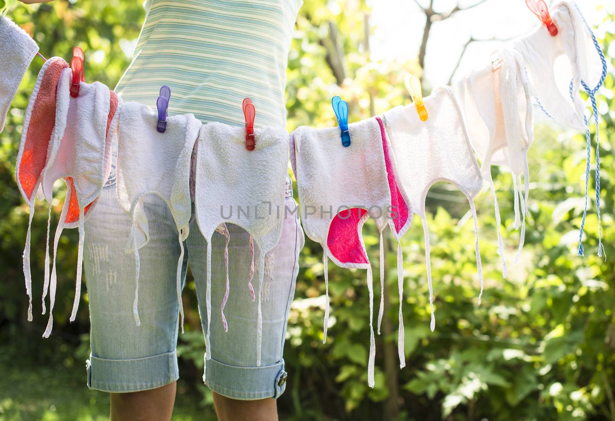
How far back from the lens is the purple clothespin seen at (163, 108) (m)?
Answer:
roughly 1.296 m
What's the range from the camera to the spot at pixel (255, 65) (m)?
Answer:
roughly 1.407 m
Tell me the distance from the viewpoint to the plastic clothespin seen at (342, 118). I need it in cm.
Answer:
roughly 133.2 cm
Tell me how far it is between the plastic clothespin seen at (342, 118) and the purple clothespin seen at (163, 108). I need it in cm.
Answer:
roughly 28.5 cm
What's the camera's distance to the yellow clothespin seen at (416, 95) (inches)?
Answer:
roughly 52.4 in
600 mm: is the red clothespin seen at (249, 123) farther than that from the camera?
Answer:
yes
